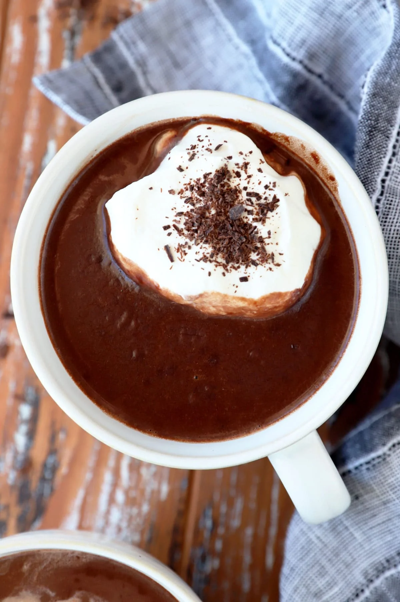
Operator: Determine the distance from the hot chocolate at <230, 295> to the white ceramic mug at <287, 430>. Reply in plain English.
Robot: The hot chocolate at <230, 295> and the white ceramic mug at <287, 430> are 4.0 cm apart.
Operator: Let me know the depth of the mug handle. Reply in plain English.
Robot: From where the picture was taken, the mug handle is about 23.2 cm away.
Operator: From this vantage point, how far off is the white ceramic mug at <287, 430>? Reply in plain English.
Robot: The white ceramic mug at <287, 430> appears at a camera distance of 23.0 cm.
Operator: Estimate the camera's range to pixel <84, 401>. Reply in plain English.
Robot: In camera coordinates, pixel <84, 401> has a depth of 22.9 cm.
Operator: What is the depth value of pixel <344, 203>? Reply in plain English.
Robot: Pixel <344, 203> has a depth from the camera of 23.1 cm.
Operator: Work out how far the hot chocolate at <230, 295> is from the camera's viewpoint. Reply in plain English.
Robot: The distance from the camera to the hot chocolate at <230, 295> is 22.0 cm.
